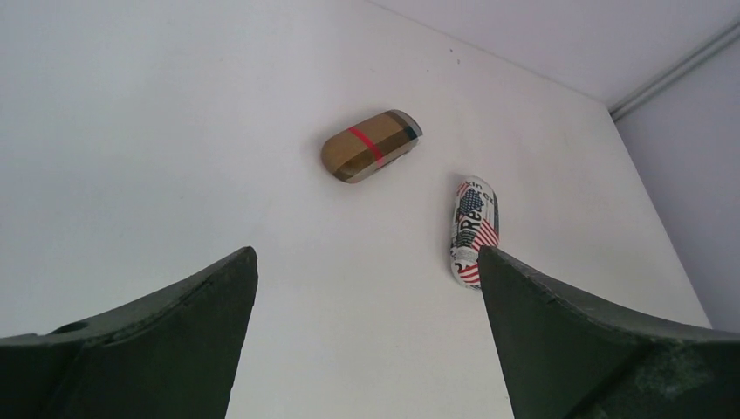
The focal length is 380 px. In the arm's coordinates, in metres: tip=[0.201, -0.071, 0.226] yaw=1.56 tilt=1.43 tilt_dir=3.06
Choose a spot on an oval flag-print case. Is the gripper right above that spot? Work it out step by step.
Oval flag-print case: pixel (476, 204)
Spot straight below the gripper: (258, 351)
Offset right in the image ≈ 0.235 m
Offset up in the image ≈ 0.189 m
Image right, in the arm's axes = (cos(yaw), sin(yaw)) = (cos(1.56), sin(1.56)) = (0.011, 1.000)
Image up, in the arm's axes = (-sin(yaw), cos(yaw)) = (-1.000, 0.011)
Move = offset right · image right + offset up · image up = 0.235 · (0.011, 1.000) + 0.189 · (-1.000, 0.011) = (-0.186, 0.237) m
Target = tip + move = (0.201, -0.071) + (-0.186, 0.237) = (0.015, 0.166) m
Length of the move = √((-0.186)² + 0.237²) = 0.301 m
Lined up (within 0.02 m)? 0.301 ≥ 0.02, so no
